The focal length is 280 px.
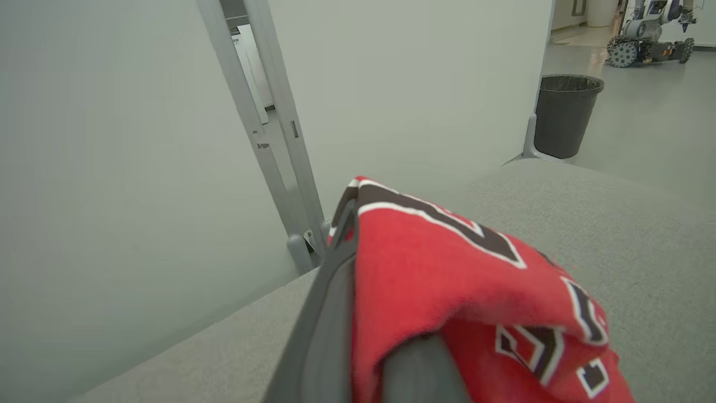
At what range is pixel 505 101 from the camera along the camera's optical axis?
861 mm

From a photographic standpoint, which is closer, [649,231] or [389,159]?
[649,231]

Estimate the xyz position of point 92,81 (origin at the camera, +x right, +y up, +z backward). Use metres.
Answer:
(-0.378, 0.158, -0.368)

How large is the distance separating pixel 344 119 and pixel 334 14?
19.4cm

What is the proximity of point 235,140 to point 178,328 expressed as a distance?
1.430 feet

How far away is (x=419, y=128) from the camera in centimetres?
71.0

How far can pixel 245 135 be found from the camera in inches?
19.90

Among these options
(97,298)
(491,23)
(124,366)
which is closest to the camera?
(97,298)

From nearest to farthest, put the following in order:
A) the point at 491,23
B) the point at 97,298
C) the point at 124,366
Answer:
the point at 97,298
the point at 124,366
the point at 491,23

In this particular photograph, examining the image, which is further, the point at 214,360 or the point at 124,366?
the point at 124,366

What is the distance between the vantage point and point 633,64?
1903 mm

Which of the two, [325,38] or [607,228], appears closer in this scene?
[607,228]

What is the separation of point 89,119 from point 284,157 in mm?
305

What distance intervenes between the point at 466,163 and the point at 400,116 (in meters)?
0.341

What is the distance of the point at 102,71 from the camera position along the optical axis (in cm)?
37.1

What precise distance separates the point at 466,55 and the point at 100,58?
750 millimetres

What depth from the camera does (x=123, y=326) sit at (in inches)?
20.47

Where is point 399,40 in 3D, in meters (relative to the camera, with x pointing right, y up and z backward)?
(0.091, 0.330, -0.584)

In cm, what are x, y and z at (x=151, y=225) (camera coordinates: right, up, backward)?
(-37.1, -5.9, -48.1)

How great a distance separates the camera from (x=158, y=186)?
1.522 feet

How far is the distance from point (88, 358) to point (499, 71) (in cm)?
121.2

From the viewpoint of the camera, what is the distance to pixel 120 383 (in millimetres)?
300

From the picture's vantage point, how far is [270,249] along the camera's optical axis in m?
0.629
